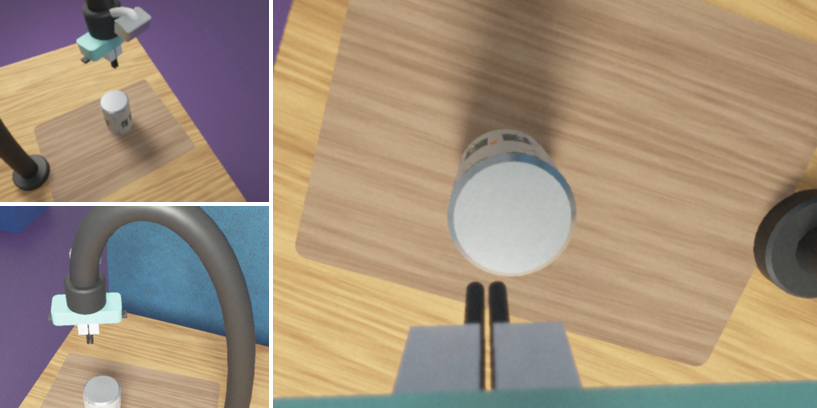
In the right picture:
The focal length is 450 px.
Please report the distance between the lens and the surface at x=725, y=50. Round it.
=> Roughly 14 inches
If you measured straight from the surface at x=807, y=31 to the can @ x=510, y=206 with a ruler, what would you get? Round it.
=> Roughly 11 inches
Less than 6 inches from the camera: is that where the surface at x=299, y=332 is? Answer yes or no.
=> No
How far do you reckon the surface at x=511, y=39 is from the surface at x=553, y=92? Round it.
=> Roughly 2 inches
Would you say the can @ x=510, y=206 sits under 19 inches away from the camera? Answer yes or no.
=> Yes
